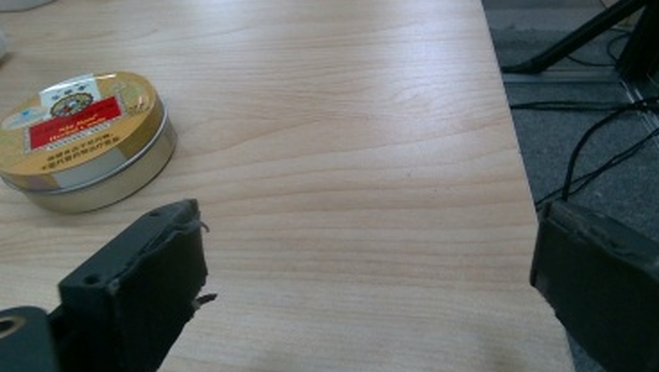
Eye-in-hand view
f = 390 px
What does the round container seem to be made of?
Metal
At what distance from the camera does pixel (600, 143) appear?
0.93 m
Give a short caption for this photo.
Round gold tin on a desk
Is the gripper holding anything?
No, there is nothing between its jaws.
